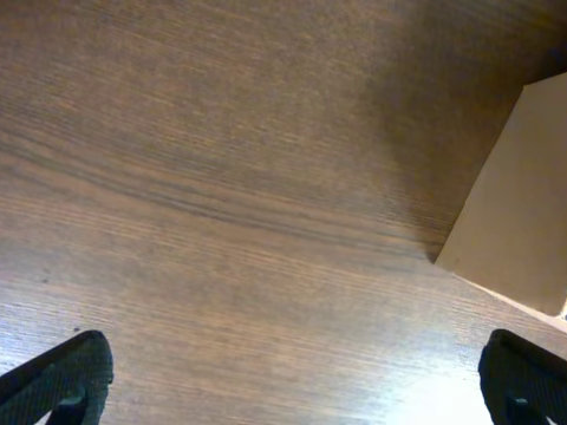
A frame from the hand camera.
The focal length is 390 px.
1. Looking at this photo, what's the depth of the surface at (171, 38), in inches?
about 8.8 inches
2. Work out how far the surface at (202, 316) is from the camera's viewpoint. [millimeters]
about 237 millimeters
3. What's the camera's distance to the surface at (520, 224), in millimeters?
about 193 millimeters
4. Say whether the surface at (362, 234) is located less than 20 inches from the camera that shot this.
yes
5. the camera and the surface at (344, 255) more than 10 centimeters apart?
yes
